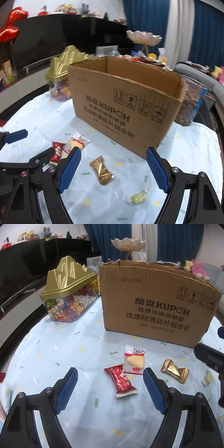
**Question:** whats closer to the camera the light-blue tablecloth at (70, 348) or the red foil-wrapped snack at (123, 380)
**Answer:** Between the light-blue tablecloth at (70, 348) and the red foil-wrapped snack at (123, 380), the one closer to the camera is the red foil-wrapped snack.

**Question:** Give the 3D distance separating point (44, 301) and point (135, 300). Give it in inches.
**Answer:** The segment joining point (44, 301) and point (135, 300) has a length of 10.3 inches.

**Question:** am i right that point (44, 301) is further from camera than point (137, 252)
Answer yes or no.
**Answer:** no

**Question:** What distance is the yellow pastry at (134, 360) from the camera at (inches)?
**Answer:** In camera coordinates, the yellow pastry at (134, 360) has a depth of 7.3 inches.

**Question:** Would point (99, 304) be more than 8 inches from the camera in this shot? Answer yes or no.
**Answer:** yes

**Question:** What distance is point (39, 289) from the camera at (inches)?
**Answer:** Point (39, 289) has a depth from the camera of 37.8 inches.

